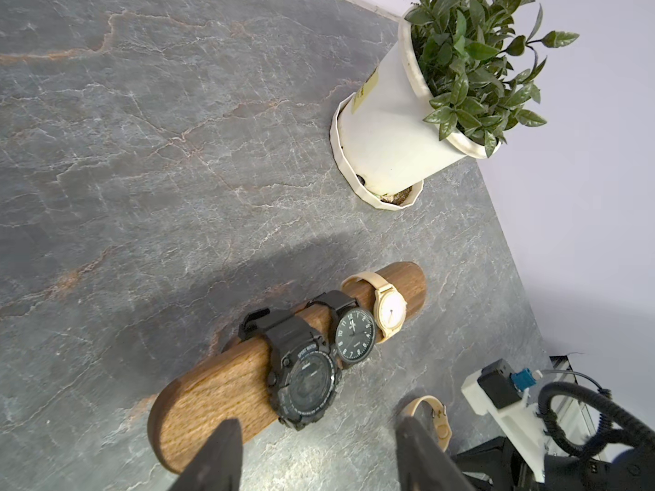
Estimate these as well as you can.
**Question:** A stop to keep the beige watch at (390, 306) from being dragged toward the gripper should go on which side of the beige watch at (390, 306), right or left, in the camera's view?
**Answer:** Left

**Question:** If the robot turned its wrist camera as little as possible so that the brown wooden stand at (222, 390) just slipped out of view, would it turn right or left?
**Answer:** Right

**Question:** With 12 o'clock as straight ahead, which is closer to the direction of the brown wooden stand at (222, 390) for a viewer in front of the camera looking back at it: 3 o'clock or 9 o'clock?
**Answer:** 3 o'clock

